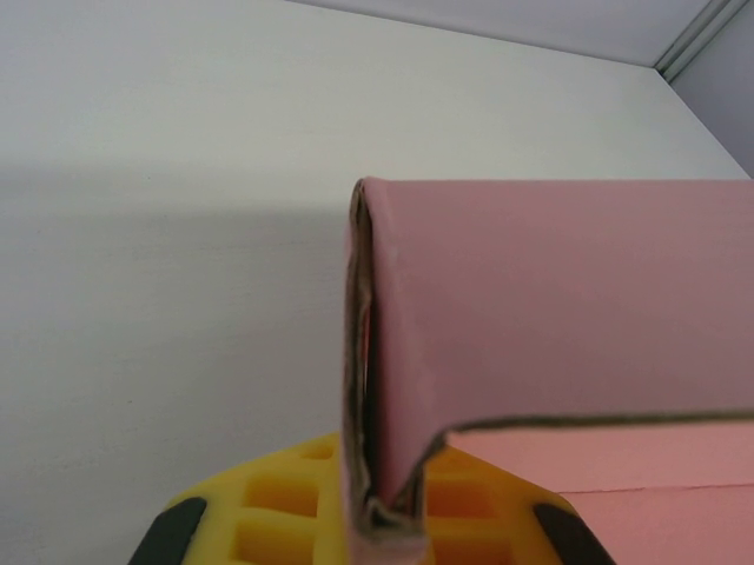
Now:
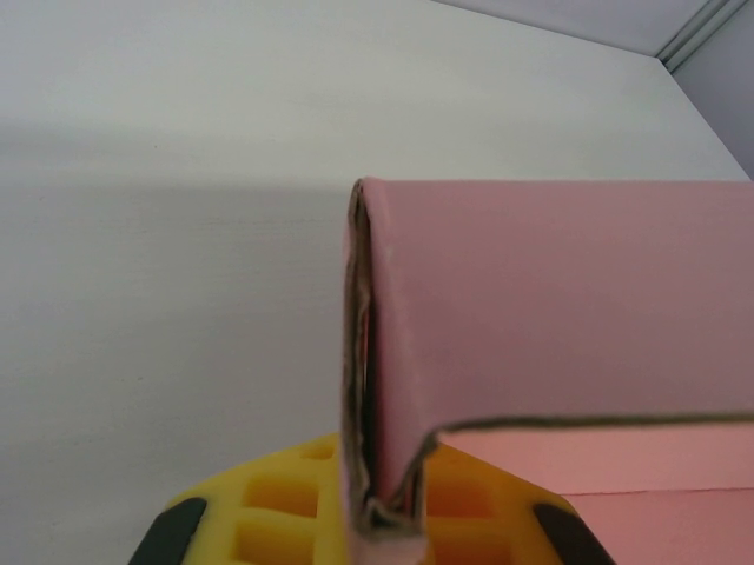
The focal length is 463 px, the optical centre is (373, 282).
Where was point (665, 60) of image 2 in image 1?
[662, 70]
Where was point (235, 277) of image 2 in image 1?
[237, 299]
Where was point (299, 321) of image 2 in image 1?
[300, 340]
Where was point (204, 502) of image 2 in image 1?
on the gripper
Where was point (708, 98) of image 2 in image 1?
[709, 104]
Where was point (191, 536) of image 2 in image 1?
on the gripper
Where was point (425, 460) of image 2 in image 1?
on the gripper
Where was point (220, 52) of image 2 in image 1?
[222, 87]
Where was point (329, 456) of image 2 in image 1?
on the gripper
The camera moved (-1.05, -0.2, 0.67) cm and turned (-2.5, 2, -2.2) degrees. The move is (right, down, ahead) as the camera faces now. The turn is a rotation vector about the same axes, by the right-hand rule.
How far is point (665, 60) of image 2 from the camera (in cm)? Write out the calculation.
In image 1: (662, 70)
Lens distortion: small
With the camera's turn undone = (662, 70) rotated by (2.5, -2, 2.2) degrees = (654, 61)
Shift in x = 654 - 665 = -11 px
Pixels from centre = 654 - 373 = 281 px
Depth = (focal length · move right - pixels from centre · move ahead) / shift = (463 · (-1.05) - 281 · 0.67) / (-11) = (-486.15 - 188.27) / (-11) = -674.42 / (-11) = 61.3 cm
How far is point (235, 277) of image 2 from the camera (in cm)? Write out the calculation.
In image 1: (237, 299)
Lens distortion: small
With the camera's turn undone = (237, 299) rotated by (2.5, -2, 2.2) degrees = (219, 273)
Shift in x = 219 - 235 = -16 px
Pixels from centre = 219 - 373 = -154 px
Depth = (focal length · move right - pixels from centre · move ahead) / shift = (463 · (-1.05) - (-154) · 0.67) / (-16) = (-486.15 - (-103.18)) / (-16) = -382.97 / (-16) = 23.9 cm
